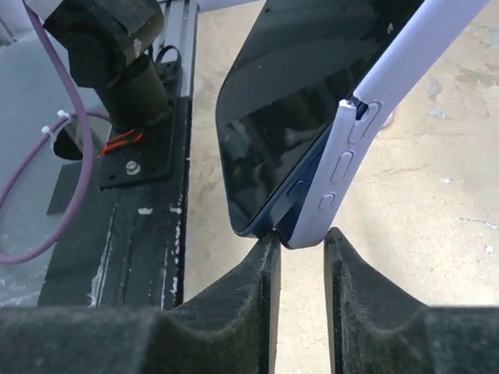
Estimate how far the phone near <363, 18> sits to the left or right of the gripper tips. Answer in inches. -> 0.6 in right, roughly.
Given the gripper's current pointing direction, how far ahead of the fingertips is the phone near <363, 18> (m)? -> 0.008 m from the fingertips.
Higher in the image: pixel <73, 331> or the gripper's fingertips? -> The gripper's fingertips are higher in the image.
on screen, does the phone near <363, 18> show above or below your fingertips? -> The phone near <363, 18> appears above the fingertips in the photo.
